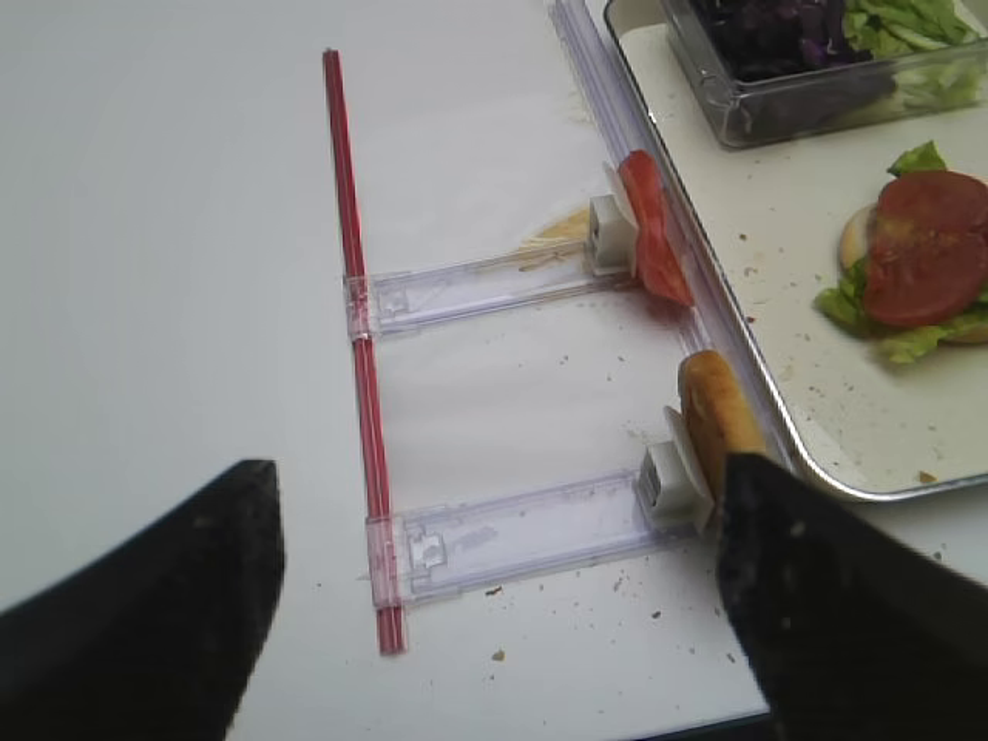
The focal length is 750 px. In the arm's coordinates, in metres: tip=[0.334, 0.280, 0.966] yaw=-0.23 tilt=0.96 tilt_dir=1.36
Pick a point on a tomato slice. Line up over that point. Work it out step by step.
Tomato slice: pixel (659, 270)
Where the gripper would land: (515, 704)
Gap right in the picture ≈ 0.075 m
Gap up in the picture ≈ 0.180 m
Picture right, in the arm's axes = (cos(yaw), sin(yaw)) = (cos(-0.23), sin(-0.23)) = (0.974, -0.228)
Picture up, in the arm's axes = (-sin(yaw), cos(yaw)) = (0.228, 0.974)
Move = gap right · picture right + gap up · picture up = 0.075 · (0.974, -0.228) + 0.180 · (0.228, 0.974) = (0.114, 0.158) m
Goal = tip + move = (0.334, 0.280) + (0.114, 0.158) = (0.448, 0.438) m
Distance to move = √(0.114² + 0.158²) = 0.195 m
Already lined up (within 0.02 m)? 0.195 ≥ 0.02, so no
